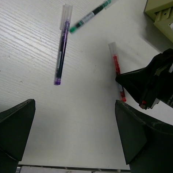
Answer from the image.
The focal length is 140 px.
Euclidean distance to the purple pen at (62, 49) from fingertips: 13.5 centimeters
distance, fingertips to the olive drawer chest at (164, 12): 32.2 centimeters
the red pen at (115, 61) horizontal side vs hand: Right
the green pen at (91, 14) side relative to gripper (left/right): Right
